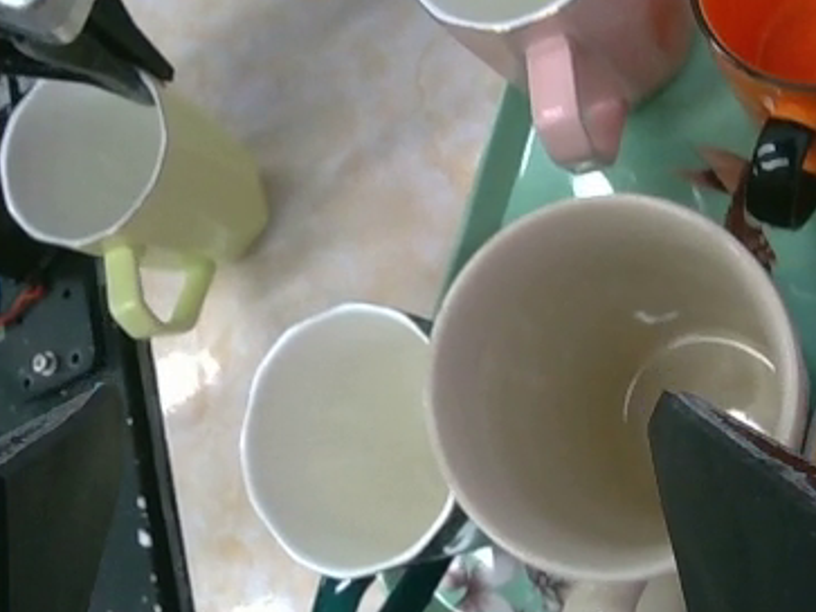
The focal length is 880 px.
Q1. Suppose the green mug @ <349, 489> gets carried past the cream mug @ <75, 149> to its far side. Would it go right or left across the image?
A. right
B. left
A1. B

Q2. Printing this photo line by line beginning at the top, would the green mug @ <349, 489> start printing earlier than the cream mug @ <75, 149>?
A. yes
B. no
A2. B

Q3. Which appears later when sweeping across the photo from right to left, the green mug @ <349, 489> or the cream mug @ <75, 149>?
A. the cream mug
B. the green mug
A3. A

